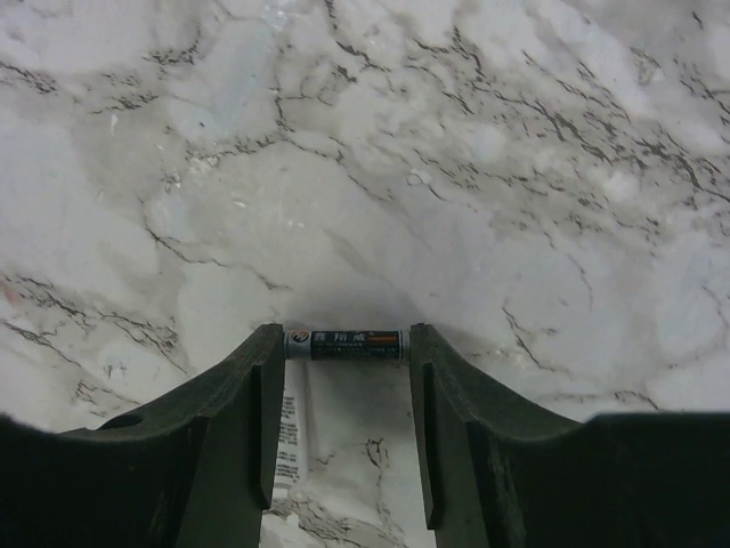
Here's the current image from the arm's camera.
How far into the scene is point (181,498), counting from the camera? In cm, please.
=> About 6.3cm
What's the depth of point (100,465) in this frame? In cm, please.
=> About 4.6cm
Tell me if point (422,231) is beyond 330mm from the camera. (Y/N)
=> N
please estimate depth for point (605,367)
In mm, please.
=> About 148mm
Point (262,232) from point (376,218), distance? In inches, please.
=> About 1.5in
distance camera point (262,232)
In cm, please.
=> About 15.1cm
